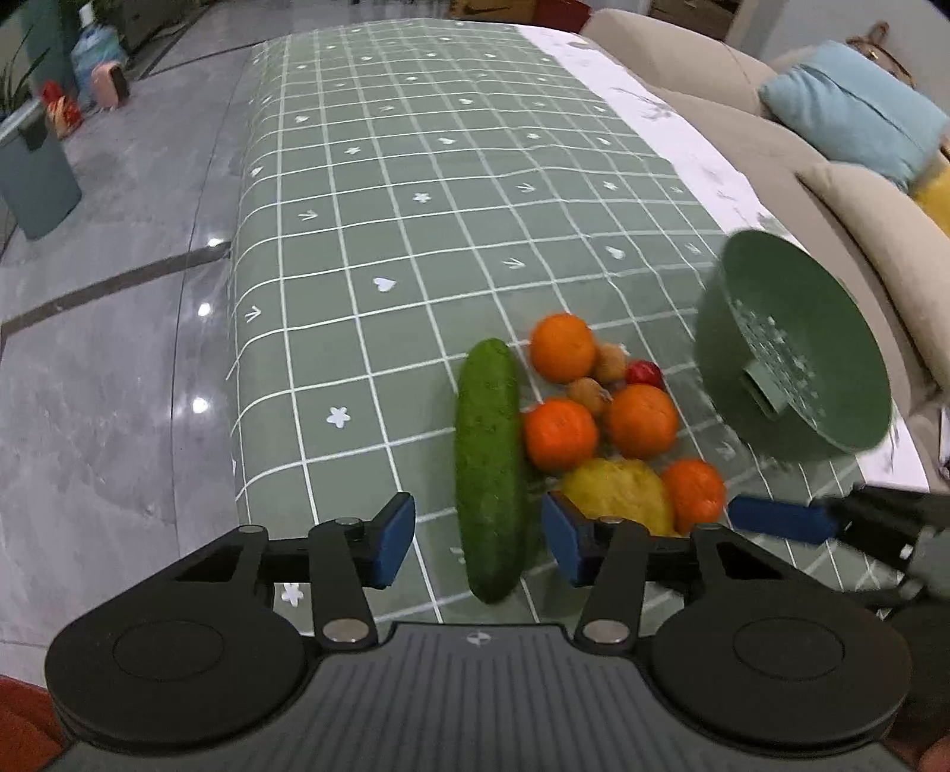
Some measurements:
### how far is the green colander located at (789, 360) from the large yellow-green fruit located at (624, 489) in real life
In the real scene, the large yellow-green fruit located at (624, 489) and the green colander located at (789, 360) are separated by 27.1 centimeters, point to point.

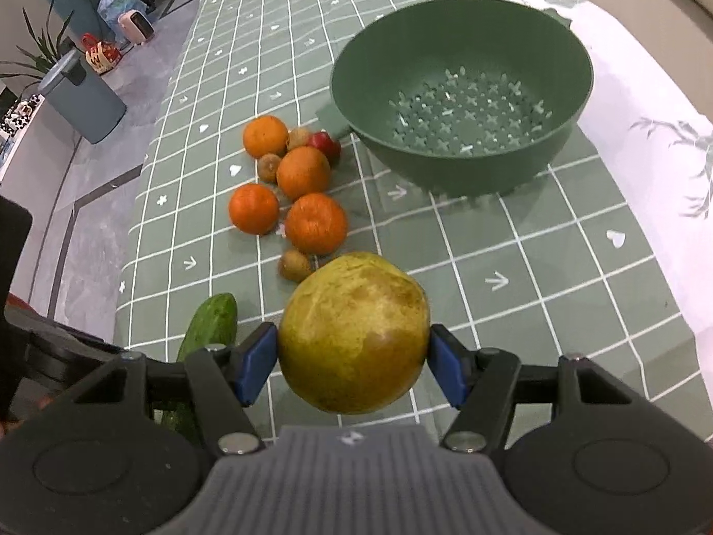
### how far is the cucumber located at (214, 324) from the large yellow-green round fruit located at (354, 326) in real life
In the real scene, the large yellow-green round fruit located at (354, 326) and the cucumber located at (214, 324) are separated by 17.8 centimeters, point to point.

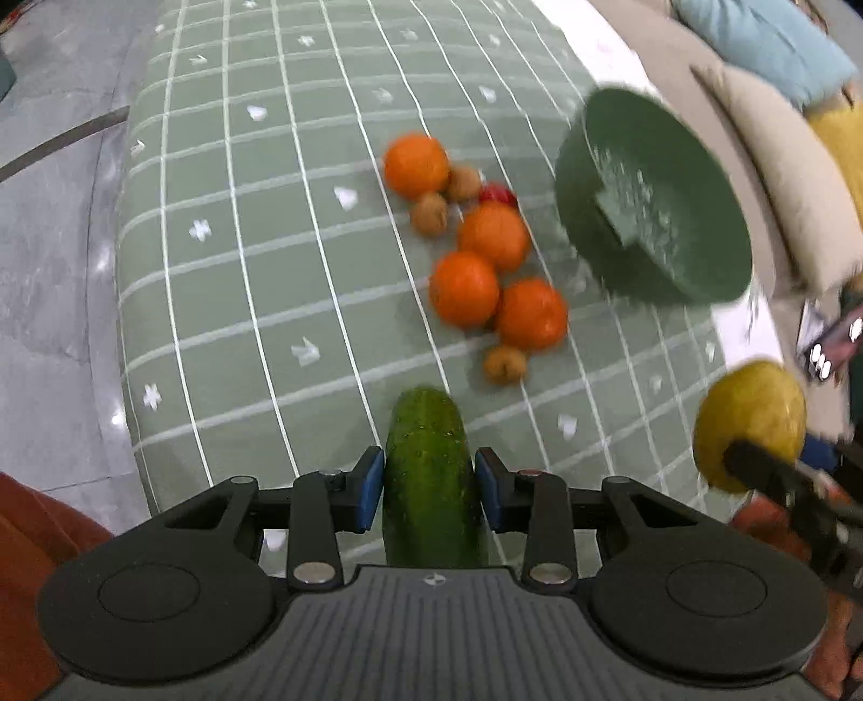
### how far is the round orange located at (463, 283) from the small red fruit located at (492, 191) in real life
In the real scene, the small red fruit located at (492, 191) and the round orange located at (463, 283) are separated by 8.3 centimeters, point to point.

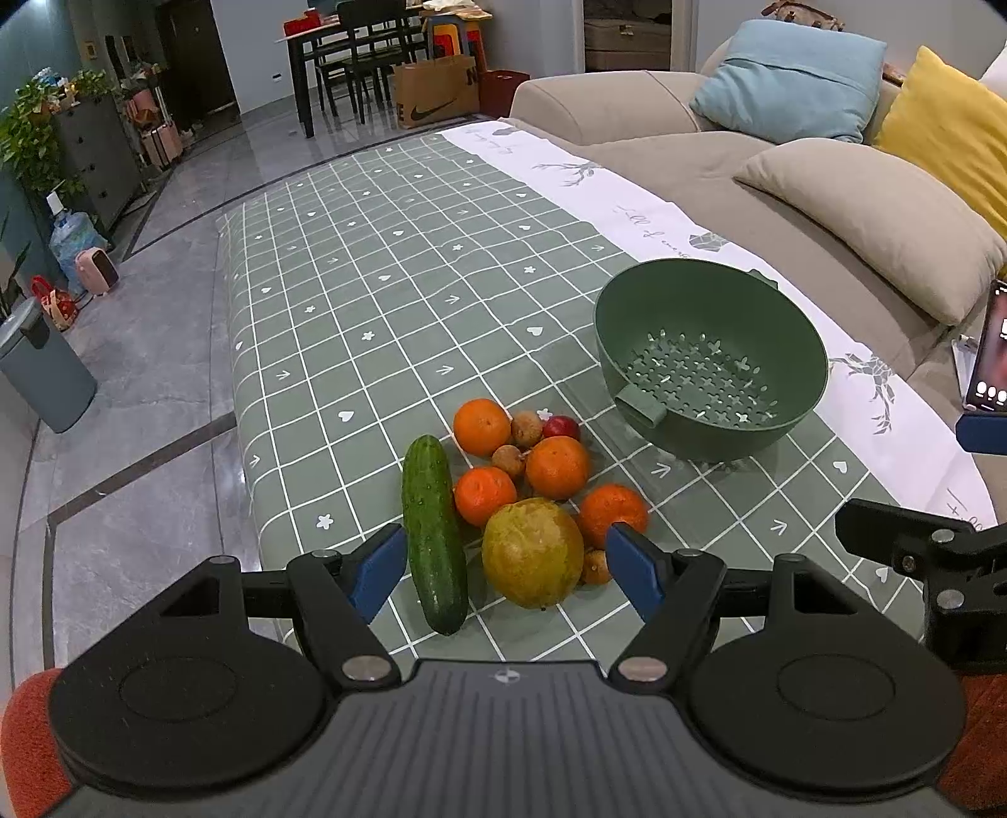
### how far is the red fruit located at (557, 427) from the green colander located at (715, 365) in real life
In the real scene, the green colander located at (715, 365) and the red fruit located at (557, 427) are separated by 17.9 centimeters, point to point.

